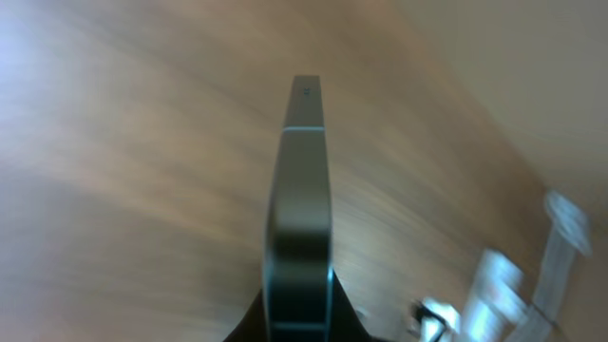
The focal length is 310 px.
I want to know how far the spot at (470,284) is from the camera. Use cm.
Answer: 58.1
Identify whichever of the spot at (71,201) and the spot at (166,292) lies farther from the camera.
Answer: spot at (166,292)
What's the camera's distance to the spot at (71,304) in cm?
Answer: 27.2
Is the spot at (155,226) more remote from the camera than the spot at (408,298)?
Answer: No.
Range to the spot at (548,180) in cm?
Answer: 68.2
